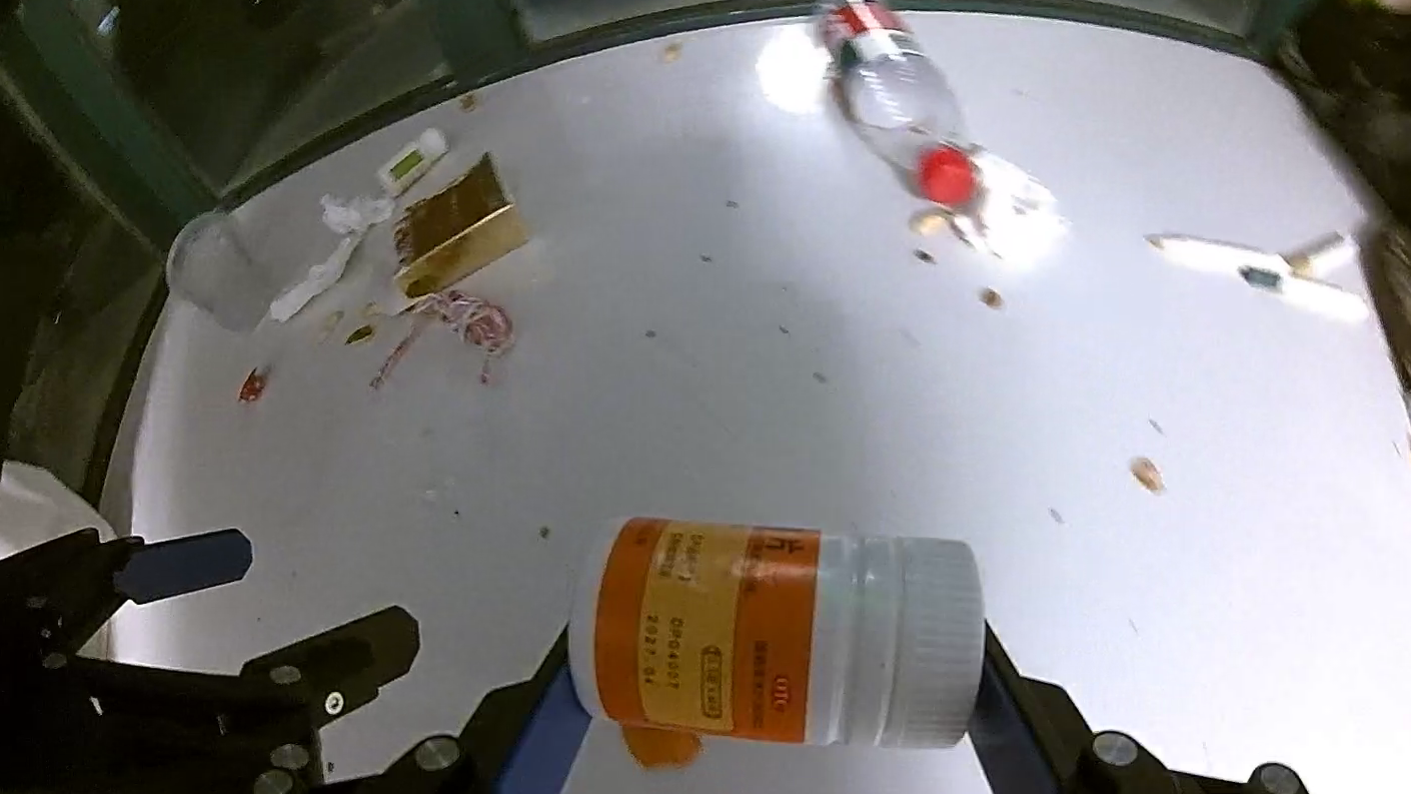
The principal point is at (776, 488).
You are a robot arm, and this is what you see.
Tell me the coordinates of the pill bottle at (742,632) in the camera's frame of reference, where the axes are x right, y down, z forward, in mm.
(-5, 24, 94)

